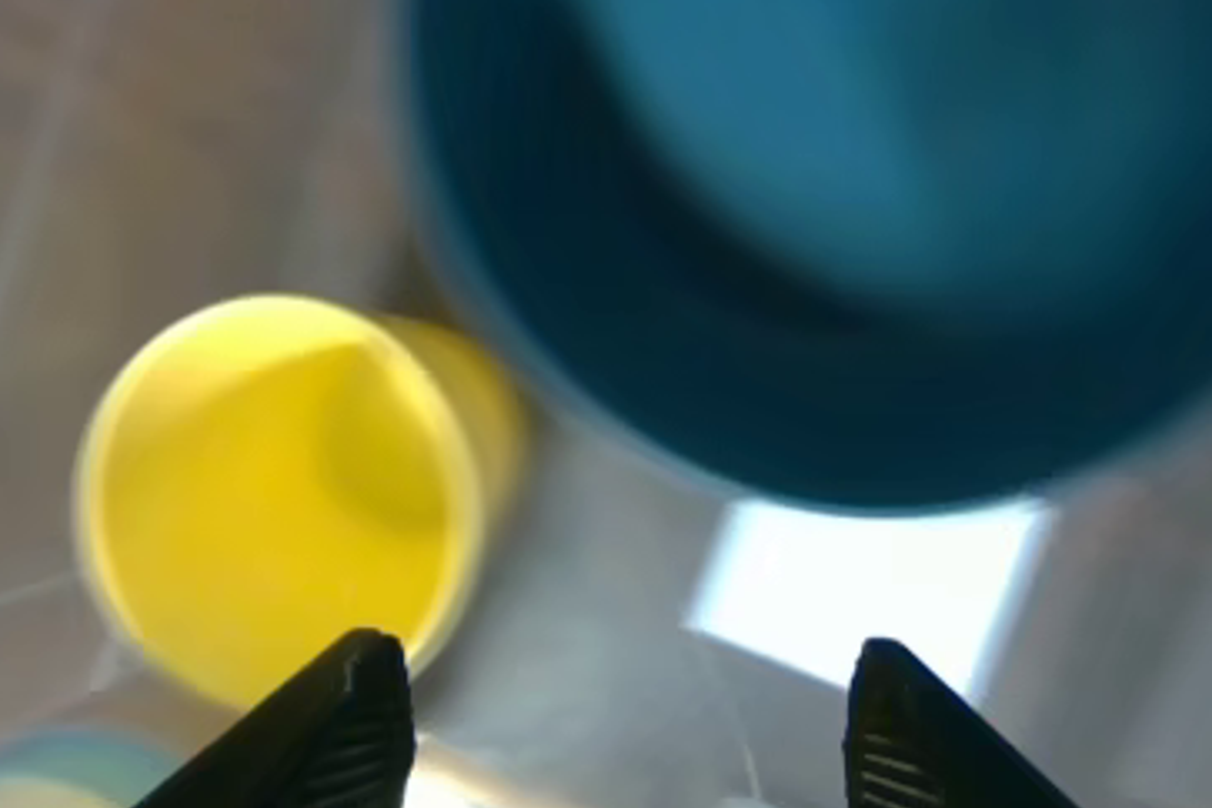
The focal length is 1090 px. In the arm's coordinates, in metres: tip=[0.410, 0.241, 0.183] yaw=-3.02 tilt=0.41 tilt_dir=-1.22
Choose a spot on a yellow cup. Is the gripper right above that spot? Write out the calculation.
Yellow cup: at (352, 442)
Going straight down, the gripper lands at: (688, 435)
Error right in the image ≈ -0.085 m
Error up in the image ≈ -0.002 m
Image right, in the arm's axes = (cos(yaw), sin(yaw)) = (cos(-3.02), sin(-3.02)) = (-0.993, -0.121)
Image up, in the arm's axes = (-sin(yaw), cos(yaw)) = (0.121, -0.993)
Move = error right × image right + error up × image up = -0.085 × (-0.993, -0.121) + (-0.002) × (0.121, -0.993) = (0.084, 0.012) m
New position = tip + move = (0.410, 0.241) + (0.084, 0.012) = (0.494, 0.253) m
Length of the move = √(0.084² + 0.012²) = 0.085 m
Lined up (within 0.02 m)? 0.085 ≥ 0.02, so no
